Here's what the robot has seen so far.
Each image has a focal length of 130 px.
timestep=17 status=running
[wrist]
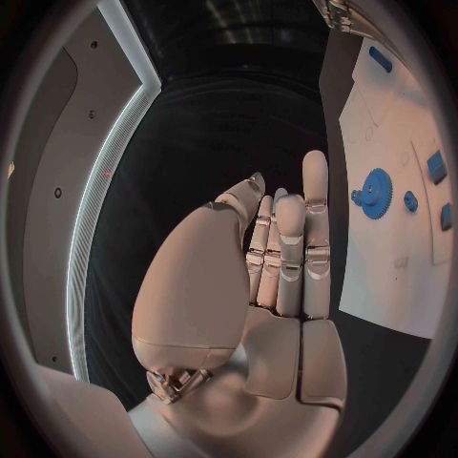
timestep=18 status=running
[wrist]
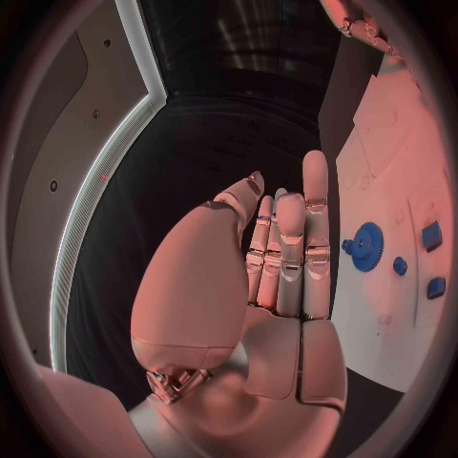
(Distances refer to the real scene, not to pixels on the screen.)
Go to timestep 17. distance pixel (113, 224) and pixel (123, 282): 39.9 cm
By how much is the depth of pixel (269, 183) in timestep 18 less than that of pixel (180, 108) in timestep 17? 21.3 cm
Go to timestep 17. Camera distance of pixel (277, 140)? 59.9 cm
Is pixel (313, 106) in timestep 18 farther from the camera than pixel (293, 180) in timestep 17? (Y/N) Y
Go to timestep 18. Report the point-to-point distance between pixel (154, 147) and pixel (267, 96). 100.9 cm
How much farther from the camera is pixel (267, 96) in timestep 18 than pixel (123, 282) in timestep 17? 15.1 cm
